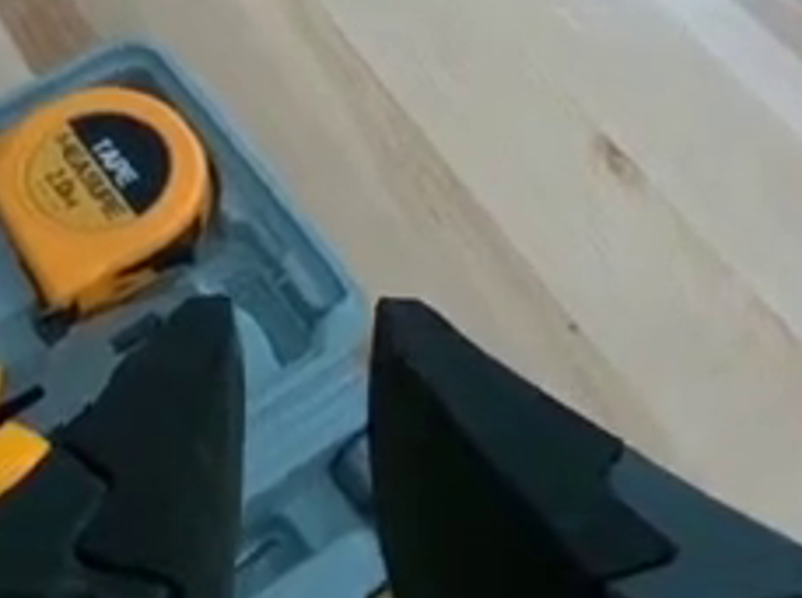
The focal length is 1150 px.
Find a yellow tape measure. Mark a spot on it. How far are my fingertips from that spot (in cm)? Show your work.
Where the fingertips would meet: pixel (343, 364), depth: about 10.9 cm
Yellow tape measure: pixel (96, 176), depth: about 31.1 cm
Ahead = object depth - fingertip depth = 31.1 - 10.9 = 20.2 cm
Right of the fingertips: about -4.7 cm
Down from the fingertips: about -1.6 cm
Total distance = sqrt(ahead^2 + right^2 + down^2) = sqrt(20.2^2 + (-4.7)^2 + (-1.6)^2) = 20.8 cm
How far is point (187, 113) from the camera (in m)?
0.338
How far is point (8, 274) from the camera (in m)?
0.305
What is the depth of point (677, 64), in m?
0.351
